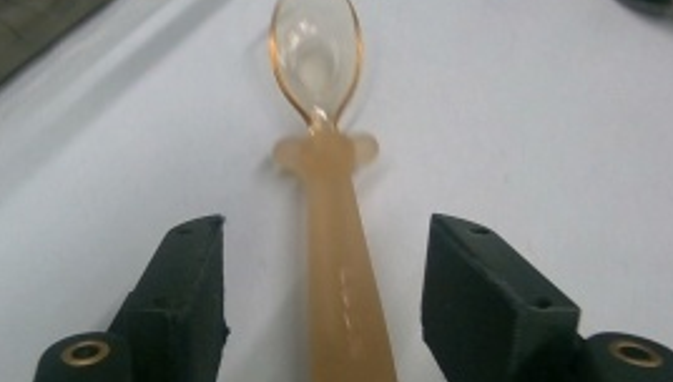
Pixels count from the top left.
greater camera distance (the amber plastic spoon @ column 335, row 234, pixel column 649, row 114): pixel column 649, row 114
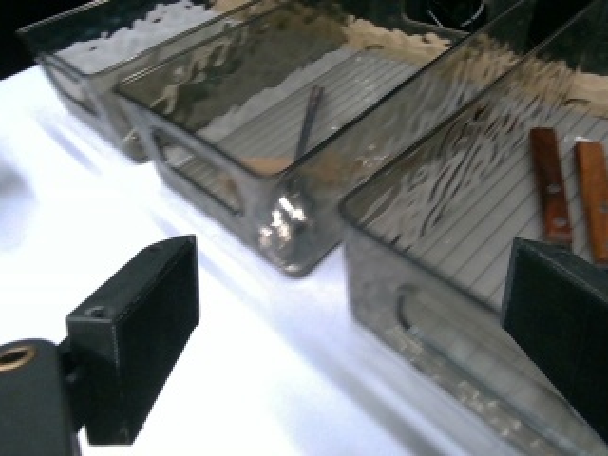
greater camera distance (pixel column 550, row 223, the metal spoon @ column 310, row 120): the metal spoon @ column 310, row 120
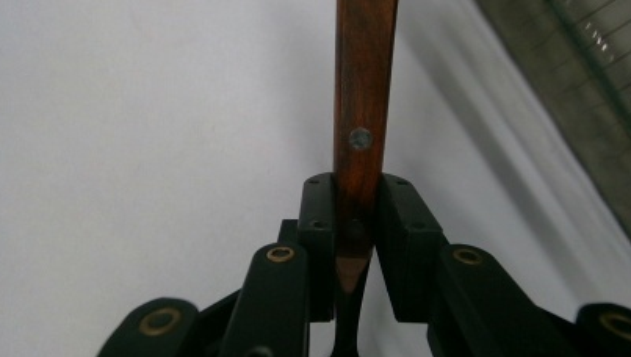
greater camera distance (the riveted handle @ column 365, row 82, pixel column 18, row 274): pixel column 18, row 274
